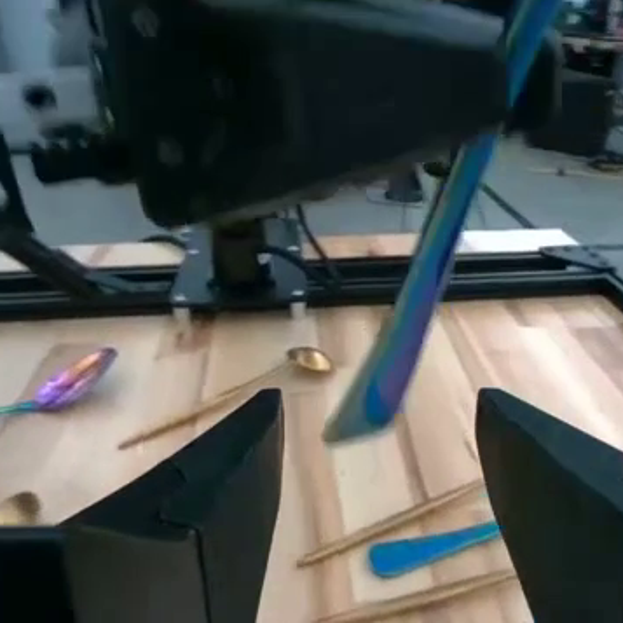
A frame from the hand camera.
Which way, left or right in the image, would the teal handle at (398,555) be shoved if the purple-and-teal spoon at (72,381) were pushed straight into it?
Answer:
right
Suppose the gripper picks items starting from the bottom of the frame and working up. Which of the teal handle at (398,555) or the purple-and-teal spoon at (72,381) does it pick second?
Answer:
the purple-and-teal spoon
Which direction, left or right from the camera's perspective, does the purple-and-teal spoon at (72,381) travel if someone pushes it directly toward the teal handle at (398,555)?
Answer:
right
